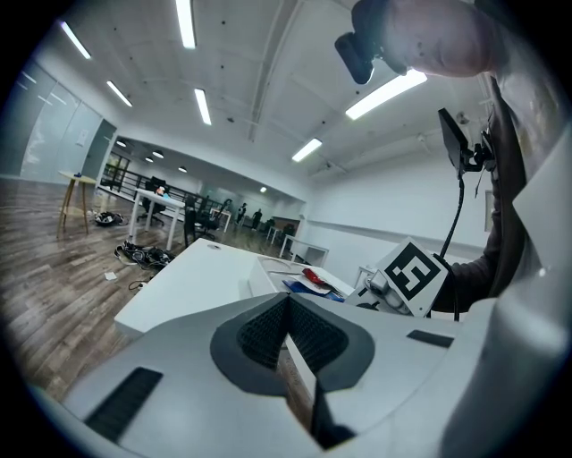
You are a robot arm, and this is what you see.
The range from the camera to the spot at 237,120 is 314 centimeters.
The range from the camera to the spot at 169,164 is 398 centimeters.
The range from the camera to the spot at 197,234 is 291 centimeters.
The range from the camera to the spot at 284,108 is 241 centimeters.
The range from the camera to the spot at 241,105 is 257 centimeters.
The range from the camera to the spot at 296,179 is 472 centimeters.
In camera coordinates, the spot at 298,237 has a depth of 508 centimeters.
